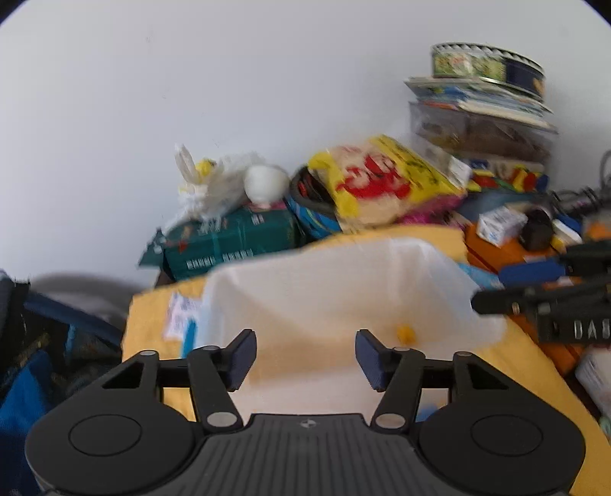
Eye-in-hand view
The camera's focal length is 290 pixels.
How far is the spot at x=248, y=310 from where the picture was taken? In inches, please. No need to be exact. It's roughly 14 in from the lens.
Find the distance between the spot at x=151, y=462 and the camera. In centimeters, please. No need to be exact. The spot at x=151, y=462 sits about 4 cm away.
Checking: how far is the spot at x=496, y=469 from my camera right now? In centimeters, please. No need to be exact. Estimated at 4 cm.
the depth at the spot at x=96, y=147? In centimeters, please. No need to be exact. Maybe 51 cm.
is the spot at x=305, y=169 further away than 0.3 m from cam yep
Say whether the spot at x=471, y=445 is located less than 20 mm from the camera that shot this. nope
